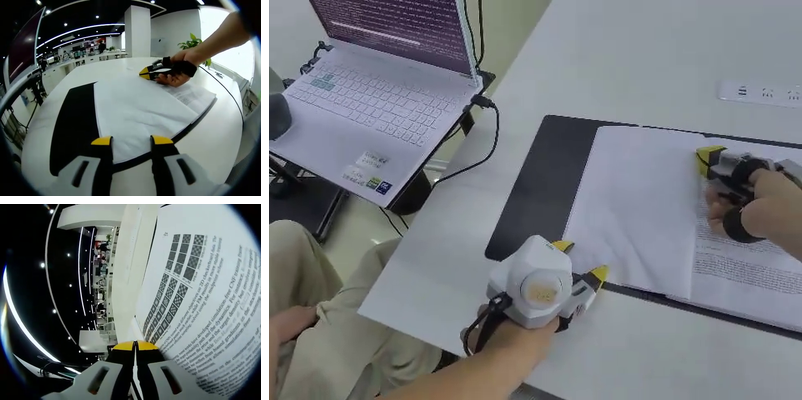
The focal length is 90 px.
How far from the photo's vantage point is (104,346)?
12.211 ft

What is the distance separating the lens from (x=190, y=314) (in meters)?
0.06

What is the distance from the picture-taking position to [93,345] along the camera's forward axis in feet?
11.64

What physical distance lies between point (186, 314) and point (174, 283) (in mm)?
31

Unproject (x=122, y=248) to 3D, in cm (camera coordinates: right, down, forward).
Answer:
(-6.0, -28.8, 38.1)

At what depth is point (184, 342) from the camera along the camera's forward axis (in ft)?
0.20

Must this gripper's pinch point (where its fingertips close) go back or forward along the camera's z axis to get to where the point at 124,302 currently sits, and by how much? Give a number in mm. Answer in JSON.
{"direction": "forward", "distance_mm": 201}

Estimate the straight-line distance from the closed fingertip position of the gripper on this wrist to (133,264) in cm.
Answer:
19.6

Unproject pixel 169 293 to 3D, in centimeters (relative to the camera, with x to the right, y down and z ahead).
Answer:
(3.6, -1.0, 8.2)

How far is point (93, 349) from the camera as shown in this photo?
12.126ft

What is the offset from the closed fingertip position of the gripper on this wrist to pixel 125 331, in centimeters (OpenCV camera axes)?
(-3.8, 5.0, 20.5)

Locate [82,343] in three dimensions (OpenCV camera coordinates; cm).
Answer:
(-264.7, 203.0, 352.8)

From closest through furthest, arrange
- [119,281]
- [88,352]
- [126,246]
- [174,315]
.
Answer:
1. [174,315]
2. [126,246]
3. [119,281]
4. [88,352]

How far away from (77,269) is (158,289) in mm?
5224

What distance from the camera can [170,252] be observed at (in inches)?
2.96

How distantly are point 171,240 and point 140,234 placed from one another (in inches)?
5.45

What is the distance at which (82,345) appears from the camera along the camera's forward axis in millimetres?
3481

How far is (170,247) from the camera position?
74 millimetres

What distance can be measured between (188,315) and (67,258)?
4575mm

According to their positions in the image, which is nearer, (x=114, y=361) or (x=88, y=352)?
(x=114, y=361)

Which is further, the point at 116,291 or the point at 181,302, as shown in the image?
the point at 116,291

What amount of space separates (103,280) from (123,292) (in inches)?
226.24

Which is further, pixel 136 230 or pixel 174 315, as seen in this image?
pixel 136 230

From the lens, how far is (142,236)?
0.502ft

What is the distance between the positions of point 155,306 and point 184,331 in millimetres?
50

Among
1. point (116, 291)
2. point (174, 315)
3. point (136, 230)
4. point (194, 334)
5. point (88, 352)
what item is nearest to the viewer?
point (194, 334)

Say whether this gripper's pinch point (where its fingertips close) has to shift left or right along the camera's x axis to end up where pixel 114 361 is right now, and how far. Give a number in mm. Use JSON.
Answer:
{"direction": "left", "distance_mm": 22}
